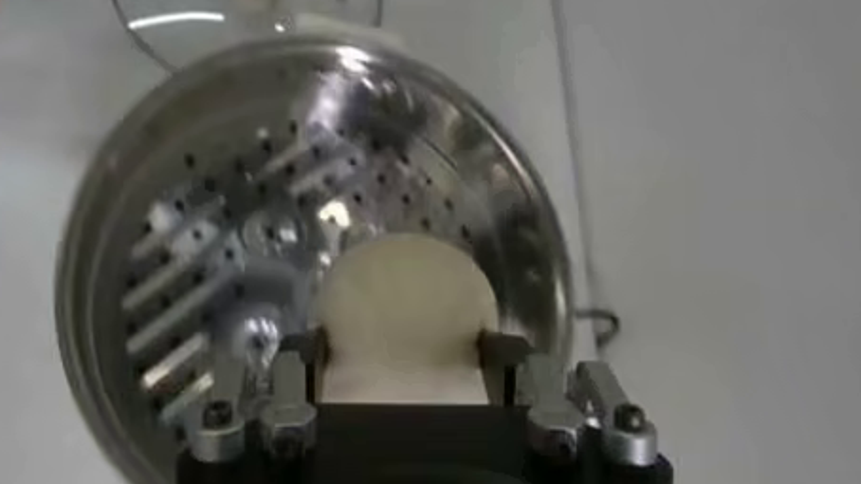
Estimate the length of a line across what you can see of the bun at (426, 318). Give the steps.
True size ~ 6.5 cm
Edge pixels: (323, 318), (499, 318)
Apparent size = 499 - 323 = 176 px
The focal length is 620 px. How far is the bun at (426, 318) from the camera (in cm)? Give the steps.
Distance from the camera = focal length * true size / apparent size = 620 * 6.5 / 176 = 22.9 cm
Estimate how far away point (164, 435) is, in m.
0.360
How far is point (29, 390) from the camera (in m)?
0.474
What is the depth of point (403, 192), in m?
0.449
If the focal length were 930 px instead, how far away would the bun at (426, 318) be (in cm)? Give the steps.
Distance from the camera = focal length * true size / apparent size = 930 * 6.5 / 176 = 34.3 cm
